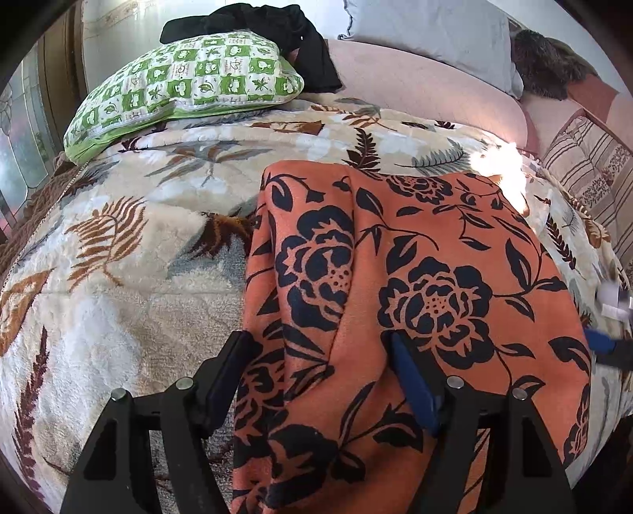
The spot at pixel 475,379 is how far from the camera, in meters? I'd say 0.088 m.
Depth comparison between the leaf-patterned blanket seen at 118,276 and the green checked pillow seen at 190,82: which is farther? The green checked pillow, by depth.
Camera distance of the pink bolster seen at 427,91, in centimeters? About 42.3 cm.
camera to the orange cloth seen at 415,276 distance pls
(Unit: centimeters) 12.4 cm, roughly.
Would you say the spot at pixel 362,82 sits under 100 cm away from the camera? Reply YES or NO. YES.
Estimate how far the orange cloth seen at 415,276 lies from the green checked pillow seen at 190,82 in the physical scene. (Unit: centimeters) About 44.8 cm, straight-line.
